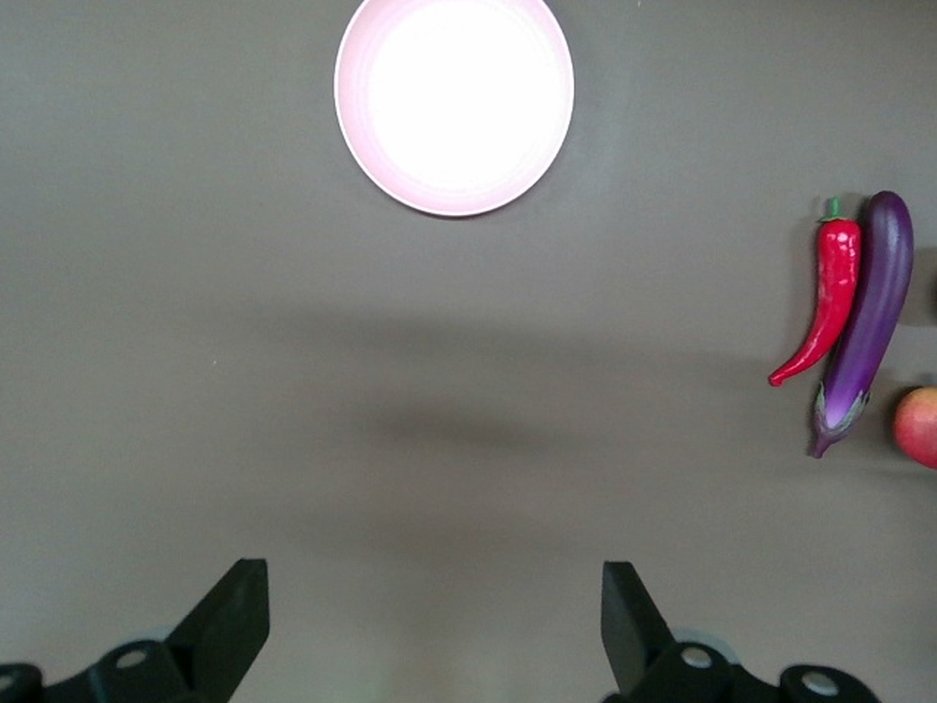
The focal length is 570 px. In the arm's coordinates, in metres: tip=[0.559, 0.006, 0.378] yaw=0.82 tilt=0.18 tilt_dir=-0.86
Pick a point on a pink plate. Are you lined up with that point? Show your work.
Pink plate: at (454, 88)
Where the gripper would land: (469, 316)
Offset right in the image ≈ -0.009 m
Offset up in the image ≈ 0.198 m
Image right, in the arm's axes = (cos(yaw), sin(yaw)) = (cos(0.82), sin(0.82)) = (0.682, 0.731)
Image up, in the arm's axes = (-sin(yaw), cos(yaw)) = (-0.731, 0.682)
Move = offset right × image right + offset up × image up = -0.009 × (0.682, 0.731) + 0.198 × (-0.731, 0.682) = (-0.151, 0.128) m
New position = tip + move = (0.559, 0.006) + (-0.151, 0.128) = (0.408, 0.134) m
Distance to move = √((-0.151)² + 0.128²) = 0.198 m
Lined up (within 0.02 m)? 0.198 ≥ 0.02, so no
